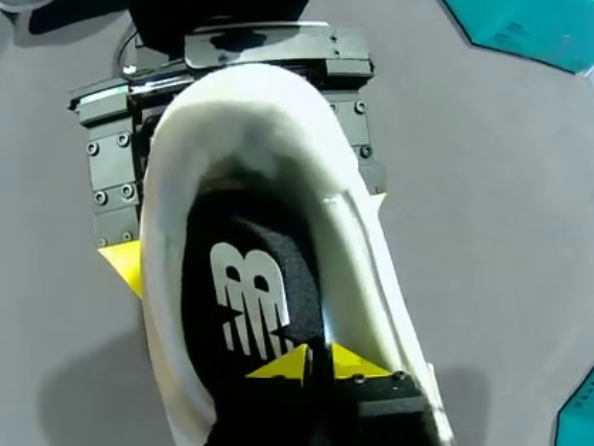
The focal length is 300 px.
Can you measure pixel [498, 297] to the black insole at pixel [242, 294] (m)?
Approx. 0.188 metres.

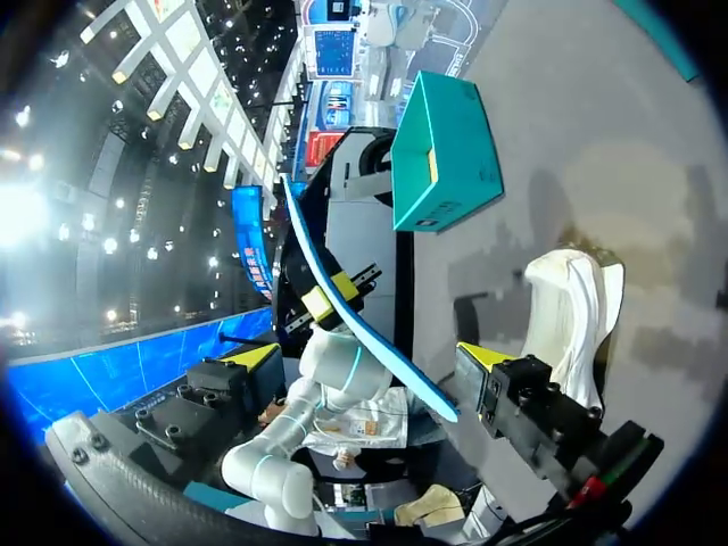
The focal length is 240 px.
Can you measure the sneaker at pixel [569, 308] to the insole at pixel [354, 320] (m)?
Approx. 0.202 metres.

